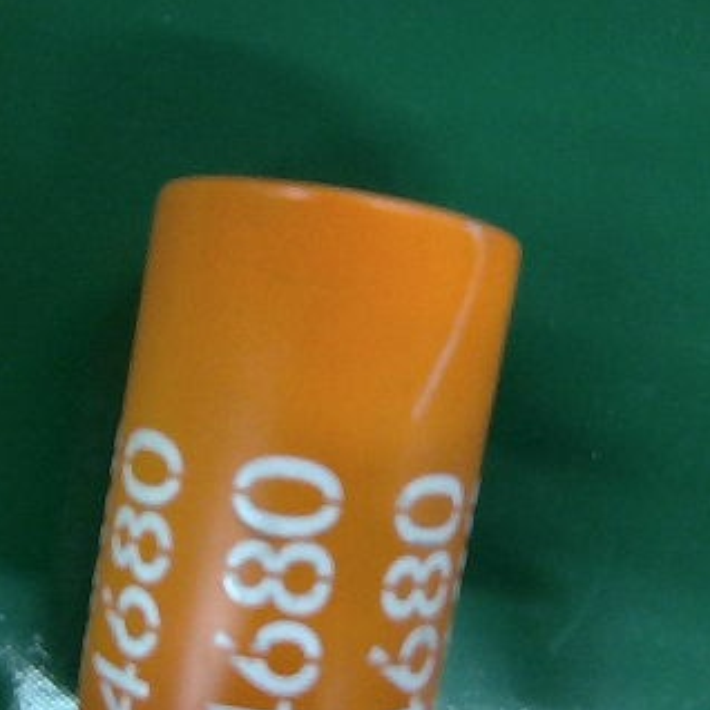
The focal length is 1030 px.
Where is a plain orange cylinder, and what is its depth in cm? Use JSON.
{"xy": [320, 340], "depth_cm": 11.5}
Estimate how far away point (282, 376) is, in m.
0.115
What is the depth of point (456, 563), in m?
0.131
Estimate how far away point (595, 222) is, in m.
0.158
